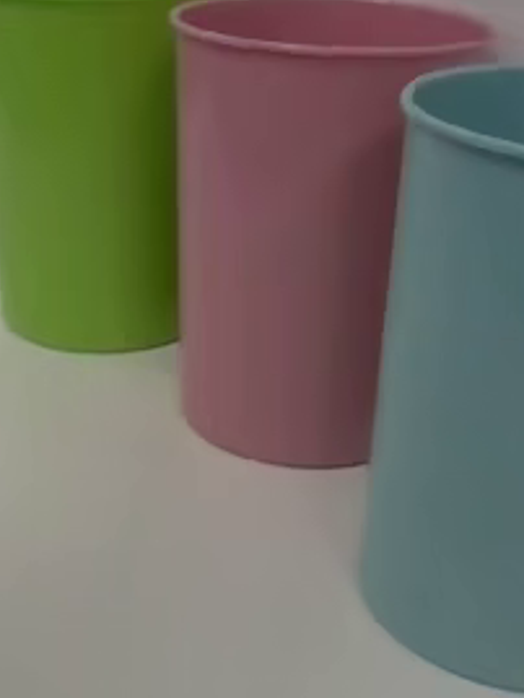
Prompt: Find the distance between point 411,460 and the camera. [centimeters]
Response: Around 41.6 centimeters

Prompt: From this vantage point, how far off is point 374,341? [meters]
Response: Around 0.550 meters

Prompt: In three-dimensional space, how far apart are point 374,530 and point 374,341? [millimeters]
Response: Around 126 millimeters

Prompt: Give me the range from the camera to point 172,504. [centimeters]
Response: Around 54.0 centimeters

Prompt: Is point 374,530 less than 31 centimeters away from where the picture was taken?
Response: No

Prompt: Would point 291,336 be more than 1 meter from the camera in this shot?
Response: No

